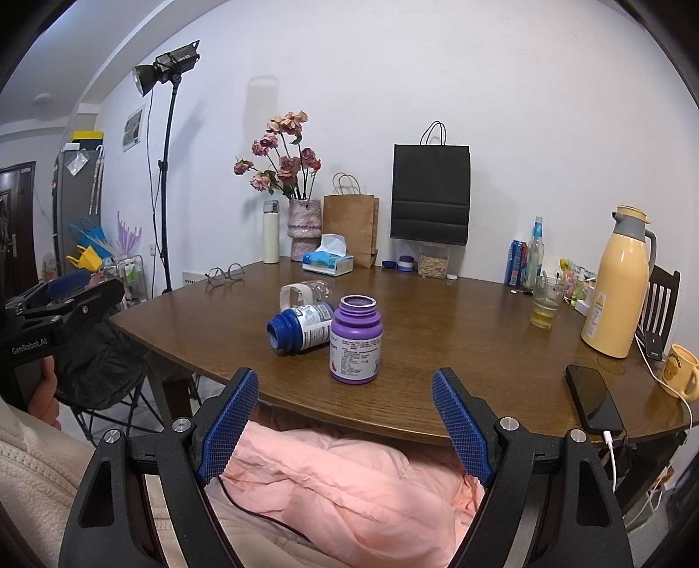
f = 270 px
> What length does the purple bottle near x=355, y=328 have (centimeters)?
11.0 centimetres
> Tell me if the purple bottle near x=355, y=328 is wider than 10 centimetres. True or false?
False
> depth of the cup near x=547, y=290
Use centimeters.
48.4 centimetres
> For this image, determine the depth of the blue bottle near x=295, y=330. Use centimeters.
36.4 centimetres
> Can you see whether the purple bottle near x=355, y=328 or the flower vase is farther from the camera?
The flower vase
